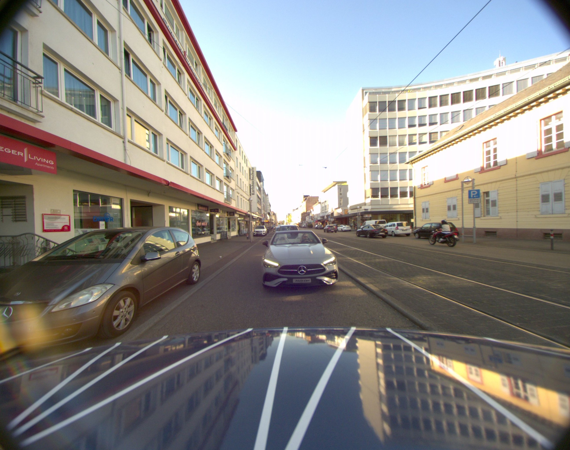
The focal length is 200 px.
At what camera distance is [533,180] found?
42.9 feet

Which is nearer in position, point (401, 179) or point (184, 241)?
point (184, 241)

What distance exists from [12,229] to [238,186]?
2717cm

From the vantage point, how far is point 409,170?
36.8m

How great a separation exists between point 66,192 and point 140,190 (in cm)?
285

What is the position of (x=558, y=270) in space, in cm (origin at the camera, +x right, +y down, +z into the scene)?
(876, 138, 644)

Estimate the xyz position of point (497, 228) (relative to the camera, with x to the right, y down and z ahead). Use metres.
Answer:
(16.22, 0.08, 15.36)

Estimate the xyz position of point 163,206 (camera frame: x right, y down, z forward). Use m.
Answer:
(-6.82, -1.16, 11.14)

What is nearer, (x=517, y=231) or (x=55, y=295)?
(x=55, y=295)

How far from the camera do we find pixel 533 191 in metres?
13.1

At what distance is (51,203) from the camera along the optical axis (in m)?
5.67

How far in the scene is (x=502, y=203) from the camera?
1496cm

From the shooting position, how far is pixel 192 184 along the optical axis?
14804mm

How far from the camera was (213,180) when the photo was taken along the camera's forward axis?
20086 mm

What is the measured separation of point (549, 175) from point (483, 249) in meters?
6.85

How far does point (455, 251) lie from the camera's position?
11040mm

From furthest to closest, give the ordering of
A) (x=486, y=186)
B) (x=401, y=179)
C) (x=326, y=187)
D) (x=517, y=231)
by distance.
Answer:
(x=326, y=187), (x=401, y=179), (x=486, y=186), (x=517, y=231)

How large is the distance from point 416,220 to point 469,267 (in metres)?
20.4

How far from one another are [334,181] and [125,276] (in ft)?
207

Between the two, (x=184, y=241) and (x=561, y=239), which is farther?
(x=561, y=239)

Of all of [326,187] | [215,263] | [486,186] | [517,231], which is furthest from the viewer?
[326,187]

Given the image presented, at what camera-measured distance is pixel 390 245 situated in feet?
45.3

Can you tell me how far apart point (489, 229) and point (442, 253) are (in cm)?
1079
